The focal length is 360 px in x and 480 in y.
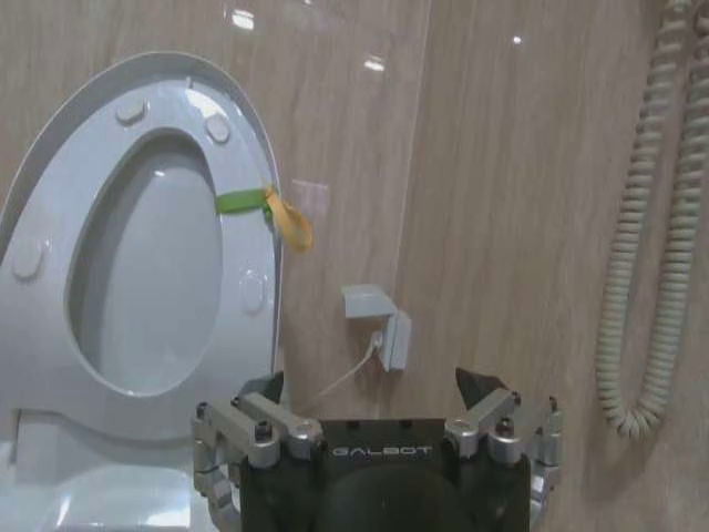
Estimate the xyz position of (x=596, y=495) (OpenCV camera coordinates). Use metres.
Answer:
(0.222, 0.157, 0.333)

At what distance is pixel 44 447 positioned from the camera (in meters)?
0.47

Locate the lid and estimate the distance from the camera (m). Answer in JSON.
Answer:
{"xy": [145, 278], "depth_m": 0.563}

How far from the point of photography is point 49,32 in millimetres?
740

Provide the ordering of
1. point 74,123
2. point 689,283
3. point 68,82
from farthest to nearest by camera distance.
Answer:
point 68,82 → point 74,123 → point 689,283

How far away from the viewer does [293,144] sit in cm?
87.5

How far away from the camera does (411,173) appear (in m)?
0.92

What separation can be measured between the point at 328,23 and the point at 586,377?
2.611ft

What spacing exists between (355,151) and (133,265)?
0.54 m

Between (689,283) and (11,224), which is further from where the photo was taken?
(11,224)

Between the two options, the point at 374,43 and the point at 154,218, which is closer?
the point at 154,218

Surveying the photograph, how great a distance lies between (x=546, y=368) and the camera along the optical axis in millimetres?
411

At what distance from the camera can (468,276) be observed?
23.72 inches

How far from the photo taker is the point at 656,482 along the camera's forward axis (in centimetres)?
28.6

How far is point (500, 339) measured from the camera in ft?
1.63

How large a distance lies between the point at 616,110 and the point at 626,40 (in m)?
0.05

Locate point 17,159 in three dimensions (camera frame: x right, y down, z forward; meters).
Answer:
(-0.710, -0.177, 0.734)

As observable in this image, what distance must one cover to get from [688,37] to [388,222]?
0.69m
